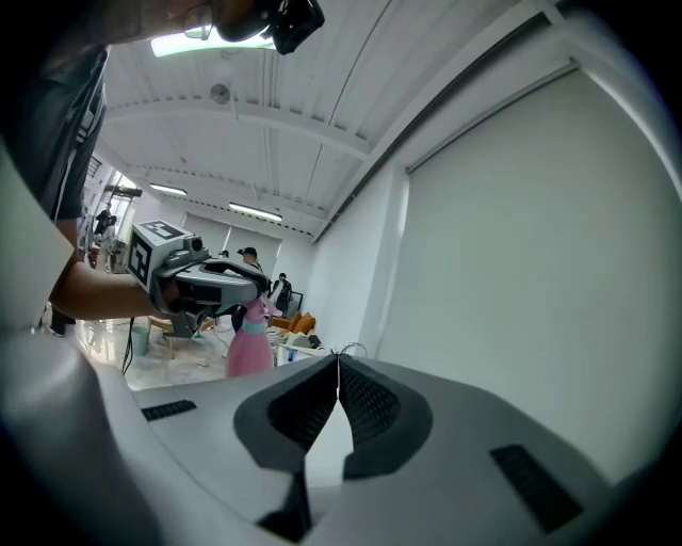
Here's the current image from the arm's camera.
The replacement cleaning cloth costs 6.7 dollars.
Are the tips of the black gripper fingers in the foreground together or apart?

Together

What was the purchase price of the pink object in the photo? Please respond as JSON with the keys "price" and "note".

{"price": null, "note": "The purchase price cannot be determined from the photo."}

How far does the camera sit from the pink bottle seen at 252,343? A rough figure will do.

About 20cm.

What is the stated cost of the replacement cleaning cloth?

6.7 dollars

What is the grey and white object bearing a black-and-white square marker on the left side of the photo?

It is a hand-held gripper device.

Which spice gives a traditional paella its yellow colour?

Saffron

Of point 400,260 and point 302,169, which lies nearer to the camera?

Point 400,260 is nearer the lens.

